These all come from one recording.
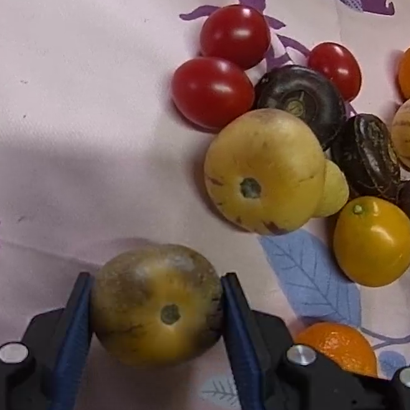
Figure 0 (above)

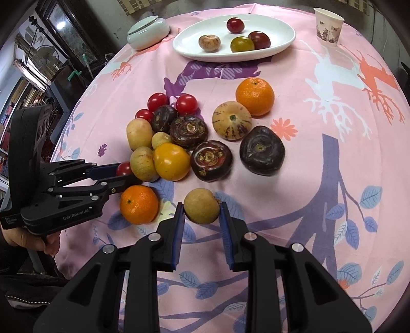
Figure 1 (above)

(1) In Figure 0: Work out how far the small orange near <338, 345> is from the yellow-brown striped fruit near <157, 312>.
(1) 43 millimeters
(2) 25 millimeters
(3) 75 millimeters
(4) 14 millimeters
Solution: (3) 75 millimeters
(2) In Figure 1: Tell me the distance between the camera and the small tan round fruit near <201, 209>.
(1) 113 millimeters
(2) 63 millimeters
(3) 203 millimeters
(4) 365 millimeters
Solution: (1) 113 millimeters
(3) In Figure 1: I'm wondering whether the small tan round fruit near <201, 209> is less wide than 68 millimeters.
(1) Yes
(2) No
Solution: (1) Yes
